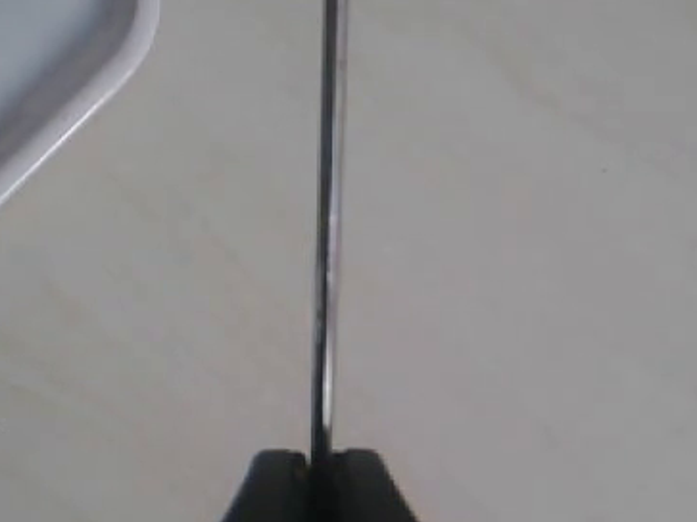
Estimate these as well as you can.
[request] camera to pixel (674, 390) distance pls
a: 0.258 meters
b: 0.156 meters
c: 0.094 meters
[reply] a: 0.258 meters
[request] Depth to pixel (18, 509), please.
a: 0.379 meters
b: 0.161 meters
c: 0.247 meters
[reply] c: 0.247 meters
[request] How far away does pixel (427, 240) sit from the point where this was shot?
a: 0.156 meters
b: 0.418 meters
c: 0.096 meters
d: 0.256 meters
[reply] d: 0.256 meters
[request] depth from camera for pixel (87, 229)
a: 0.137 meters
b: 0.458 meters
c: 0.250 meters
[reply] c: 0.250 meters
